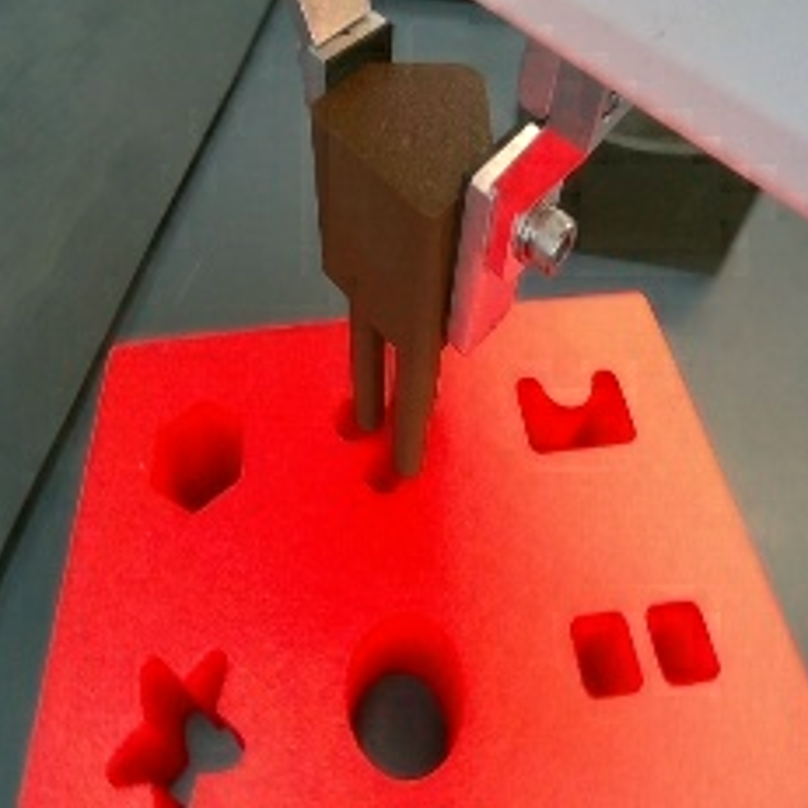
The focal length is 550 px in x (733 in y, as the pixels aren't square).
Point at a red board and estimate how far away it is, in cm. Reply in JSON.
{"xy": [589, 603], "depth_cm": 17.5}
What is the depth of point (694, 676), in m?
0.175
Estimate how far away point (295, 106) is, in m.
0.394
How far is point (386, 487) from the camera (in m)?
0.206
